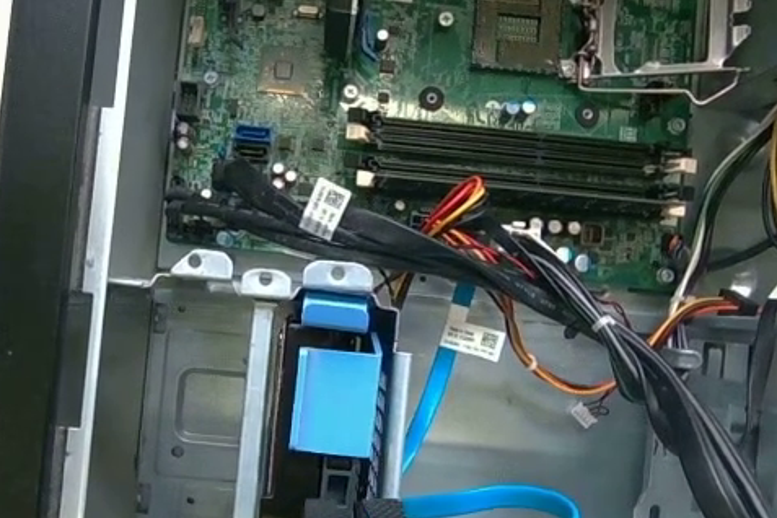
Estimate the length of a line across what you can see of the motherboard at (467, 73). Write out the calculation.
Physical span ≈ 23.9 cm
Edge pixels: (181, 56), (684, 87)
Apparent span = √((684 - 181)² + (87 - 56)²) = 504 px
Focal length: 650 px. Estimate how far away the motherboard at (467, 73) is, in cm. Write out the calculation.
Depth = focal length · physical span / apparent span = 650 · 23.9 / 504 = 30.8 cm
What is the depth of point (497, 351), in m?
0.261
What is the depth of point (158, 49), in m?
0.262
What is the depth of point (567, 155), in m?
0.300
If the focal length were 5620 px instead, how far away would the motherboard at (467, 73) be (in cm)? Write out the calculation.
Depth = focal length · physical span / apparent span = 5620 · 23.9 / 504 = 266.5 cm
